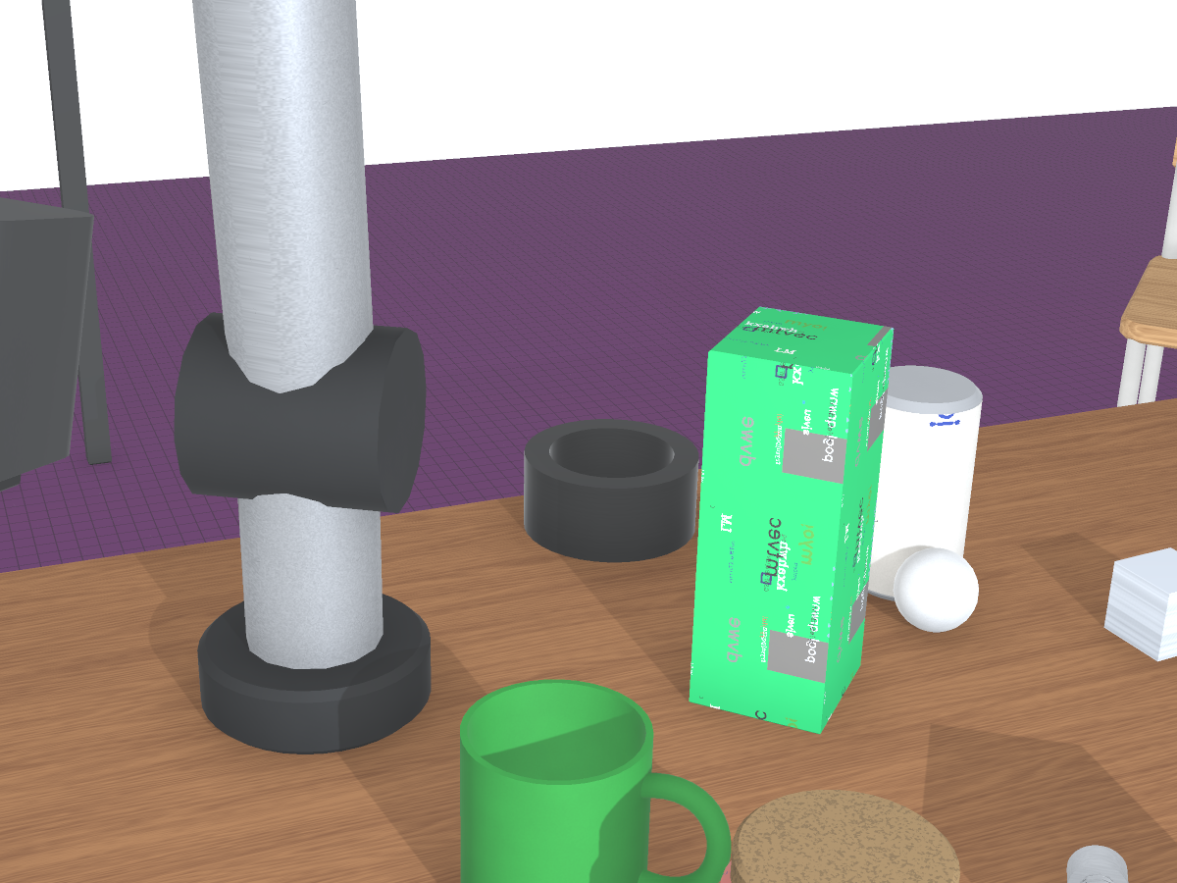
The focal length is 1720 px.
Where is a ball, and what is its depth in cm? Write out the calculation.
Pixel: (936, 590)
Edges: (894, 589), (978, 589)
Size in the image = 978 - 894 = 84 px
Real size ≈ 4.5 cm
Distance = focal length · real size / size in the image = 1720 · 4.5 / 84 = 92.1 cm
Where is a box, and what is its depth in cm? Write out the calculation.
Pixel: (788, 514)
Edges: (763, 719), (803, 313)
Size in the image = √((803 - 763)² + (719 - 313)²) = 408 px
Real size ≈ 20.2 cm
Distance = focal length · real size / size in the image = 1720 · 20.2 / 408 = 85.2 cm
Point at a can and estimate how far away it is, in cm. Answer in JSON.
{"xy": [923, 468], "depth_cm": 94.1}
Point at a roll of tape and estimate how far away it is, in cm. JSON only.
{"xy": [610, 504], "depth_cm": 100.0}
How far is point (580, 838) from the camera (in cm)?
67.0
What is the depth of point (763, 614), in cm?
83.7
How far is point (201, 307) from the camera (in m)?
3.981
